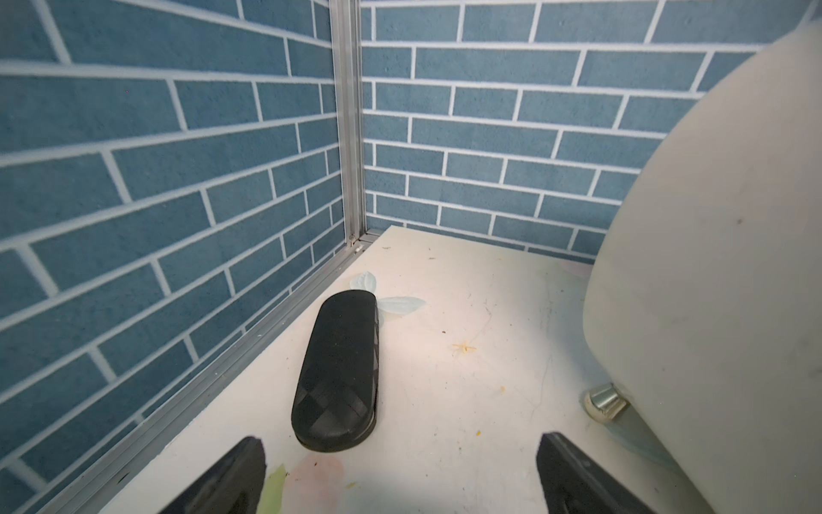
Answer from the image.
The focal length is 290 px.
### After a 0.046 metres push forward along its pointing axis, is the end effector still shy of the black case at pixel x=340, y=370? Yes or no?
yes

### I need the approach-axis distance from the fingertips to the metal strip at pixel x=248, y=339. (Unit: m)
0.22 metres

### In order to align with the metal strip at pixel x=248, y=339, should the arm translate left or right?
left

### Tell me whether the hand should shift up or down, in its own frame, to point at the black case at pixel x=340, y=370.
down

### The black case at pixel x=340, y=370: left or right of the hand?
left

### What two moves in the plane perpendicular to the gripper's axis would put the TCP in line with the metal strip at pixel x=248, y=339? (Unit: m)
left 0.19 metres; down 0.14 metres

